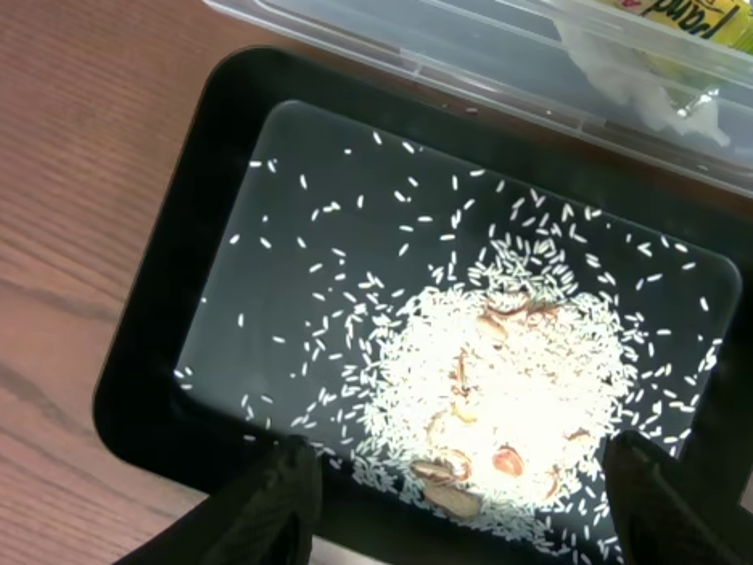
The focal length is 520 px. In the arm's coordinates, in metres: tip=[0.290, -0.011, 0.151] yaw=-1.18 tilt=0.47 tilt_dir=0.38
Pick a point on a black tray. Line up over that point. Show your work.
Black tray: at (163, 308)
Going straight down, the gripper lands at: (452, 352)
Error right in the image ≈ -0.134 m
Error up in the image ≈ 0.021 m
Image right, in the arm's axes = (cos(yaw), sin(yaw)) = (cos(-1.18), sin(-1.18)) = (0.381, -0.925)
Image up, in the arm's axes = (-sin(yaw), cos(yaw)) = (0.925, 0.381)
Move = error right · image right + error up · image up = -0.134 · (0.381, -0.925) + 0.021 · (0.925, 0.381) = (-0.032, 0.132) m
New position = tip + move = (0.290, -0.011) + (-0.032, 0.132) = (0.258, 0.121) m
Length of the move = √((-0.032)² + 0.132²) = 0.136 m
Lined up before the move (within 0.02 m)? 0.136 ≥ 0.02, so no
